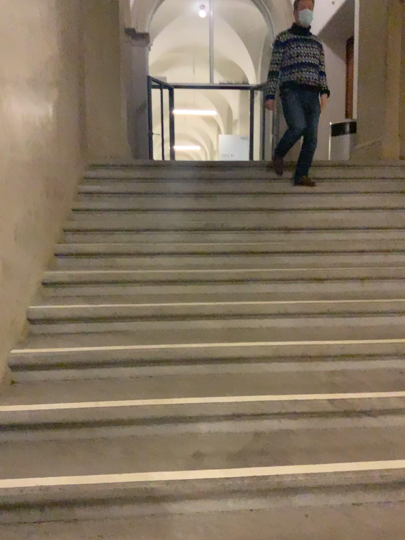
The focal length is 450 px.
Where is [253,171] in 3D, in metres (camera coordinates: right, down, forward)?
(0.53, -0.96, 4.61)

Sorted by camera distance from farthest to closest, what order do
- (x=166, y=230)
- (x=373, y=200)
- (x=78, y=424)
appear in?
(x=373, y=200) > (x=166, y=230) > (x=78, y=424)

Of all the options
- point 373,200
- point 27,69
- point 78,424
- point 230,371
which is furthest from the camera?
point 373,200

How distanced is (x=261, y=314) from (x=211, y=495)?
116cm

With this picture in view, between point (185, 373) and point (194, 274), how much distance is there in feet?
2.86

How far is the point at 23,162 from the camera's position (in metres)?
2.45

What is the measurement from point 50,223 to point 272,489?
7.09 ft

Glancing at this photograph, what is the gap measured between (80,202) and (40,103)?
1059 millimetres

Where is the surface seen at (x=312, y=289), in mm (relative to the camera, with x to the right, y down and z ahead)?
(694, 157, 2814)

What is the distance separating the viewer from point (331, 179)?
14.6 ft

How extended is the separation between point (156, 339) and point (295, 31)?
3.14 metres

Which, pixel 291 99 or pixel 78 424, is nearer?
pixel 78 424

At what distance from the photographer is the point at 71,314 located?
2566 millimetres

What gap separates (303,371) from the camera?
226 centimetres

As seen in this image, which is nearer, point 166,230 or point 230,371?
point 230,371

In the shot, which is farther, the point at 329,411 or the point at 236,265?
the point at 236,265

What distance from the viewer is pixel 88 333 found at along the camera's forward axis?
2449 millimetres

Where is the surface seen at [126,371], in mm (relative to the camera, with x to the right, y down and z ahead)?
(-375, 536, 2240)

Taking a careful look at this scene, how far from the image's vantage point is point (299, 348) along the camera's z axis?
94.6 inches

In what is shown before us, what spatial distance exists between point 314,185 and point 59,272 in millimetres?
2533

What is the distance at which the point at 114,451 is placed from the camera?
1.86 m

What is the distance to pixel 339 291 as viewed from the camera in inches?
110

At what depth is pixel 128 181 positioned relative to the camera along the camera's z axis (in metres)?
4.26
